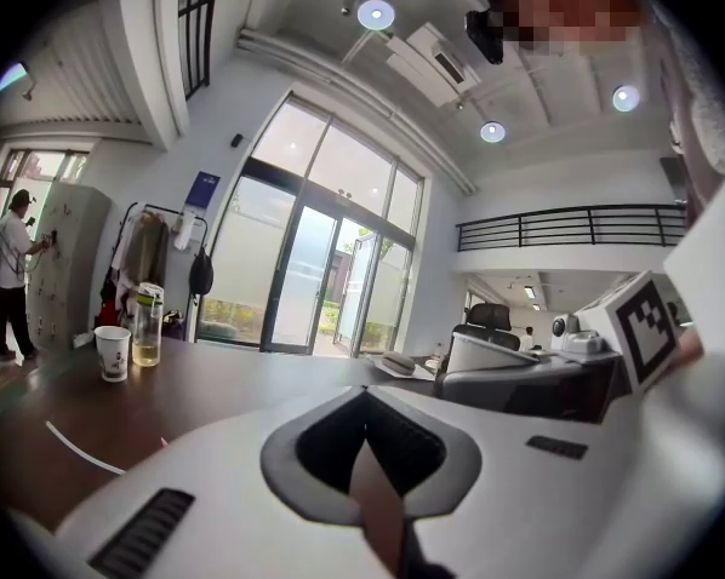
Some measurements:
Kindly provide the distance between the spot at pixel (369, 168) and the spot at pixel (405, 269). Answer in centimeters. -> about 214.8 centimeters
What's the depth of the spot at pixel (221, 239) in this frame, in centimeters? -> about 202.1 centimeters
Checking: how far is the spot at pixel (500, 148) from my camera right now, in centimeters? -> about 321.3 centimeters
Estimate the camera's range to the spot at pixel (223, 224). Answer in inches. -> about 79.7 inches
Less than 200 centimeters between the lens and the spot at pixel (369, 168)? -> no
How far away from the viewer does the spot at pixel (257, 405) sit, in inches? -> about 11.3 inches
